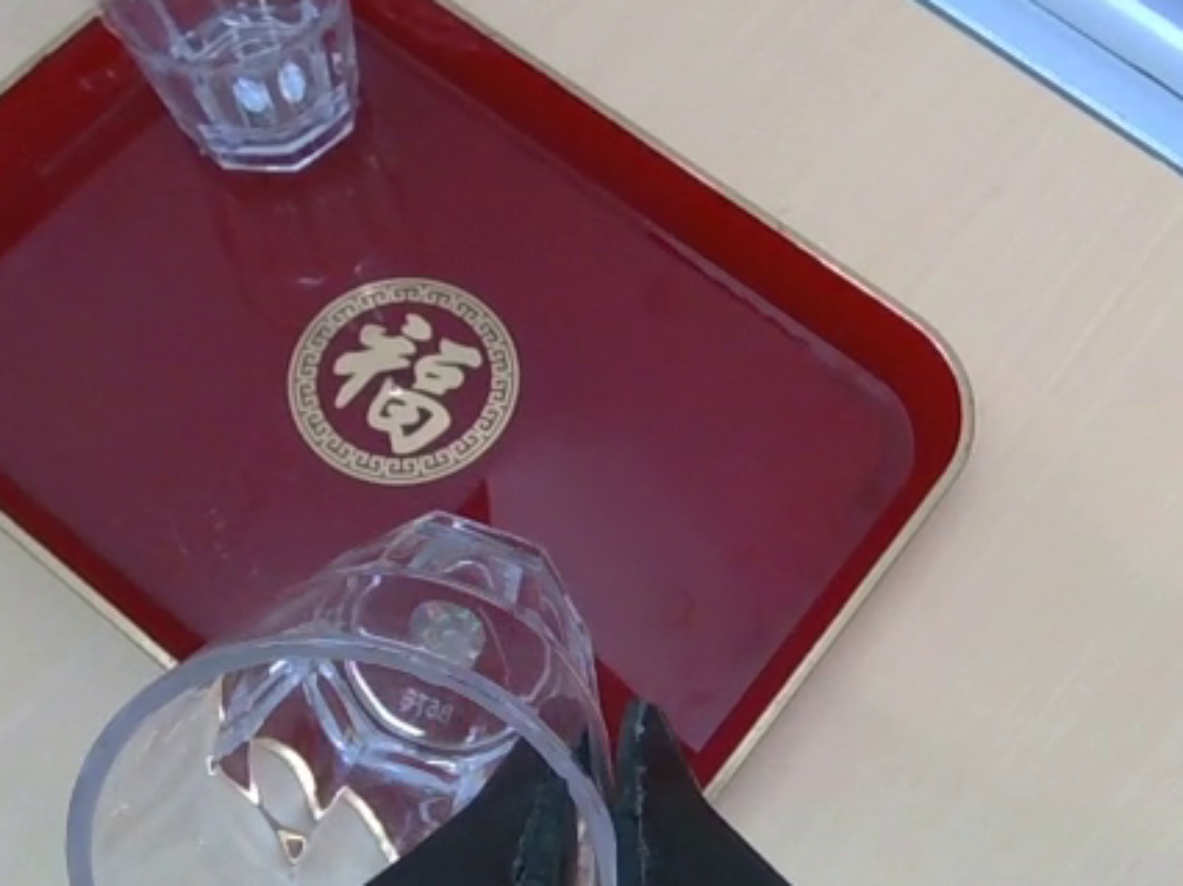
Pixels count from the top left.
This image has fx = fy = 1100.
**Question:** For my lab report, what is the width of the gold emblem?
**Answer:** 2.2 in

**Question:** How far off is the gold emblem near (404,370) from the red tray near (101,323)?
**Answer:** 3.0 in

